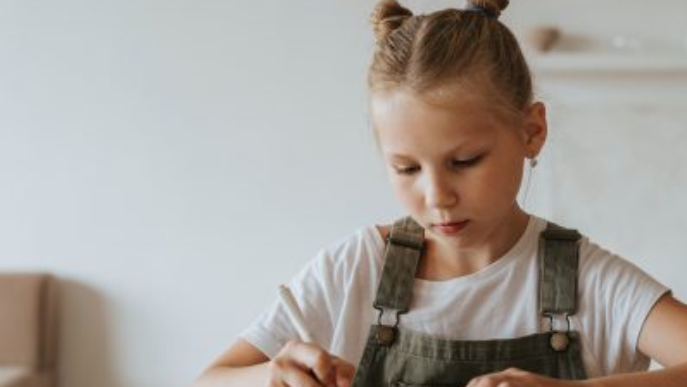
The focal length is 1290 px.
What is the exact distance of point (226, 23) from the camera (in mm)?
4099

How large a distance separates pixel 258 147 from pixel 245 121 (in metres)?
0.09

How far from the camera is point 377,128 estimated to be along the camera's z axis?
168cm

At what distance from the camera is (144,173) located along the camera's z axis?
4.12 metres

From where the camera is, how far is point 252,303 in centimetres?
408

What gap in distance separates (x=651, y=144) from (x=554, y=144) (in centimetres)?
30

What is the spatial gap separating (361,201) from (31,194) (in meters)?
1.06

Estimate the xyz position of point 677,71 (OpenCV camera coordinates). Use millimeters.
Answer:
(1029, -376, 3947)

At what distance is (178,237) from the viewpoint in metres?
4.11

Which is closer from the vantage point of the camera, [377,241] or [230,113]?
[377,241]

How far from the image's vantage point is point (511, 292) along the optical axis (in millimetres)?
1769

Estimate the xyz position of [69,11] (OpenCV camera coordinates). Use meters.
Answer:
(-0.87, -0.58, 4.15)

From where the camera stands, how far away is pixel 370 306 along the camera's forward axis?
1802 millimetres

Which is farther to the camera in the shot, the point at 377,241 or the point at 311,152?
the point at 311,152

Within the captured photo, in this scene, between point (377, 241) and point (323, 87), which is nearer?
point (377, 241)

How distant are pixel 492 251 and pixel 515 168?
18cm

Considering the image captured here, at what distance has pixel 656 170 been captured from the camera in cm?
391

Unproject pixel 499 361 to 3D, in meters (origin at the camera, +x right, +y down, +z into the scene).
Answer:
(0.20, 0.22, 1.68)

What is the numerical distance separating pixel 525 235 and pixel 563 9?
2.30 meters

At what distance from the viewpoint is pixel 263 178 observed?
13.4ft

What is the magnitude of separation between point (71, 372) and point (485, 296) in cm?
265
